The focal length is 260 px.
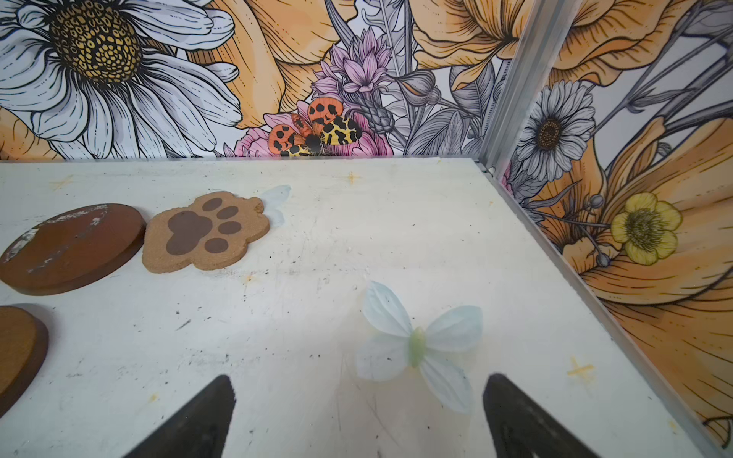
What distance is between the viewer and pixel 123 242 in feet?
0.833

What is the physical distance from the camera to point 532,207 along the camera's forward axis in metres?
0.396

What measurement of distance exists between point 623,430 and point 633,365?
0.057m

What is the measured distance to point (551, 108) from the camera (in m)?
0.354

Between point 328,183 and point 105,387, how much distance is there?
0.281 metres

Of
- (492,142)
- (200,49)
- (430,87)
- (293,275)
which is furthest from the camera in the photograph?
(492,142)

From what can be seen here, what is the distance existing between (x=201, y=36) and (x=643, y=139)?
0.506 meters

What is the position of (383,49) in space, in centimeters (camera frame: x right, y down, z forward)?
(3.3, -25.0, 35.4)

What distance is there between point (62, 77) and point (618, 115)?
67.5 centimetres

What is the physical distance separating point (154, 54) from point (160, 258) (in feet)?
0.873

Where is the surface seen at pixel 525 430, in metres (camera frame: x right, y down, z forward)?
(0.046, 0.049, 0.071)

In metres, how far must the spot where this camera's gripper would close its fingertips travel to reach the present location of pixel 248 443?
0.113

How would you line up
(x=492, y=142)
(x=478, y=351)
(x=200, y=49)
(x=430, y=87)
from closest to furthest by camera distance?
1. (x=478, y=351)
2. (x=200, y=49)
3. (x=430, y=87)
4. (x=492, y=142)

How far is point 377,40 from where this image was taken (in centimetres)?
34.7

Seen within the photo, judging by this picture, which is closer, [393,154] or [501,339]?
[501,339]

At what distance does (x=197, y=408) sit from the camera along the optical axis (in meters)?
0.074

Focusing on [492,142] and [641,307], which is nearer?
[641,307]

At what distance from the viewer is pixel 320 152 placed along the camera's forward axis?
444 millimetres

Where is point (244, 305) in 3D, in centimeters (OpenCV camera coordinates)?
(-9.8, 5.1, 22.1)

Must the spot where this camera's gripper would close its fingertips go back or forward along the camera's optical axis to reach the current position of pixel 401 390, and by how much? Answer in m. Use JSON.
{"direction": "forward", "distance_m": 0.088}

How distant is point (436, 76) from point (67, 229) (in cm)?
48.4

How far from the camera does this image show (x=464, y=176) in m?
0.382

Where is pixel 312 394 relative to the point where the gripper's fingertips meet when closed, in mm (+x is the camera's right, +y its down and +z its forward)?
(-32, 47, 83)

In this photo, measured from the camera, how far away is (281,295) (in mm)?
229

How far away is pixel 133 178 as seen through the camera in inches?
13.70

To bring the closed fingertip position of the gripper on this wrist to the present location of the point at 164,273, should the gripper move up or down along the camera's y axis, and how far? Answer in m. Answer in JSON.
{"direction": "up", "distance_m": 0.024}

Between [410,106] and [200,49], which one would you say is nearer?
[200,49]
